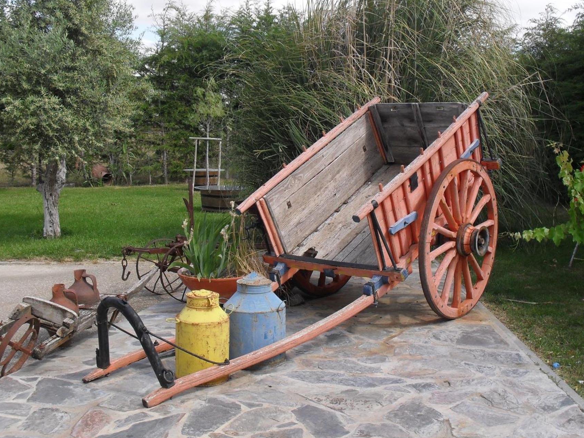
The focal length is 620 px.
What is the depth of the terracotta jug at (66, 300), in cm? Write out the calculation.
Edge pixels: (53, 284), (78, 314)
Real span ≈ 24.6 cm
Span in the image = sqrt((78 - 53)^2 + (314 - 284)^2) = 39 px
Distance = focal length * real span / span in the image = 620 * 24.6 / 39 = 391.1 cm
